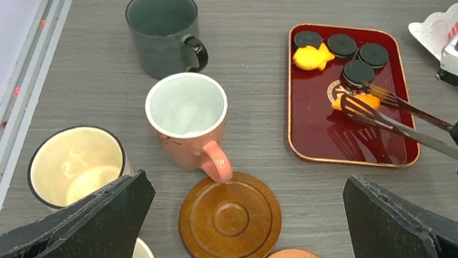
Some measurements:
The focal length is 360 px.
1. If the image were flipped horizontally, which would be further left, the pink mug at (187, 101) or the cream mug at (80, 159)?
The pink mug.
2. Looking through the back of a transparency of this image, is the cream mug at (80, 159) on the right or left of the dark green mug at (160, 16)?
Right.
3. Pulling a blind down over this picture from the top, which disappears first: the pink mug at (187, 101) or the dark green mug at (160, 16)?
The dark green mug.
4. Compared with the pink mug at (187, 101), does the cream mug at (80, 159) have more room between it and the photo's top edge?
Yes.
